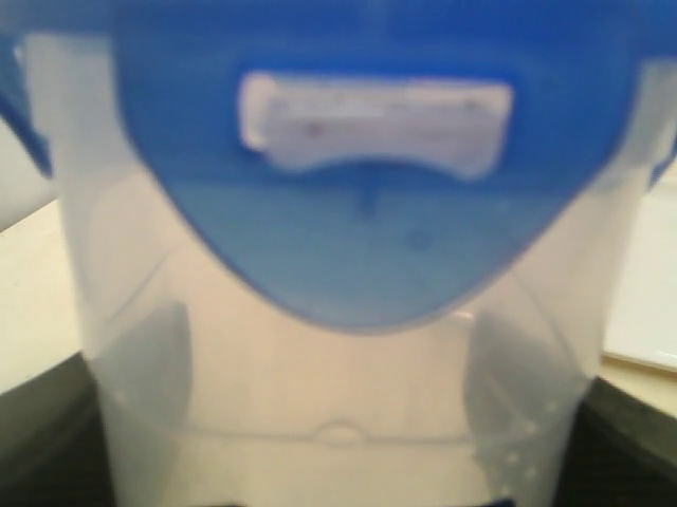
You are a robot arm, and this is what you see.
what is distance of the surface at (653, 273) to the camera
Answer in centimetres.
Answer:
around 31.9 centimeters
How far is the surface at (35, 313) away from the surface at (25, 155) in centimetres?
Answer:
around 16.2 centimeters
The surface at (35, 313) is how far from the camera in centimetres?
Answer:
around 32.2 centimeters
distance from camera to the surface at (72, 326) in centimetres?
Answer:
around 31.0 centimeters
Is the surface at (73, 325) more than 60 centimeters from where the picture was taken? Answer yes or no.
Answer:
no
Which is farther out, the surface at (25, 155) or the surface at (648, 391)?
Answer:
the surface at (25, 155)
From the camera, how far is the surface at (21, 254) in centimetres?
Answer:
around 37.4 centimeters
